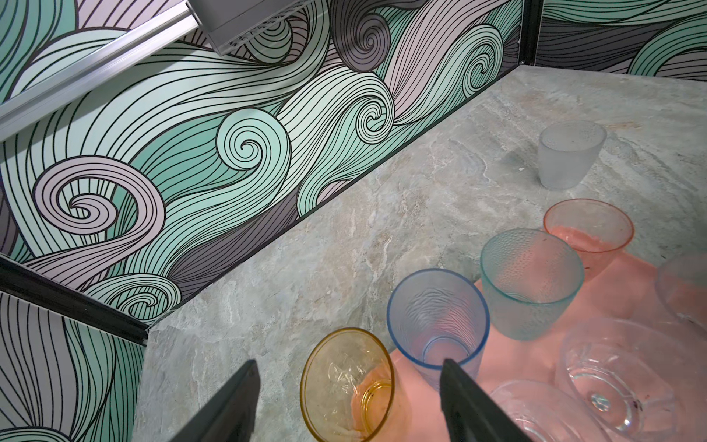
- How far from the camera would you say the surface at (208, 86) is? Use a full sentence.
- The camera is separated from the surface at (208, 86) by 44.0 centimetres.
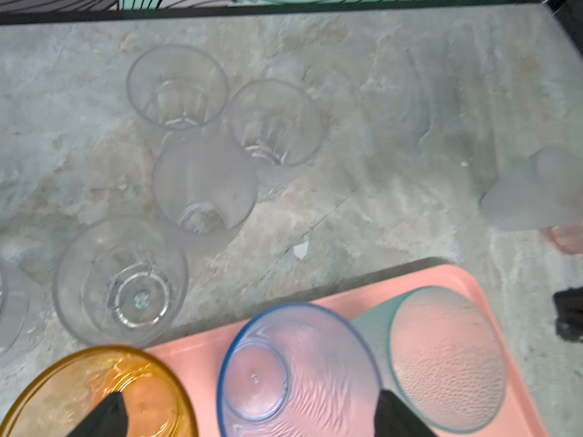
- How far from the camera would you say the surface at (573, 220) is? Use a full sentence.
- The camera is separated from the surface at (573, 220) by 35.6 centimetres.
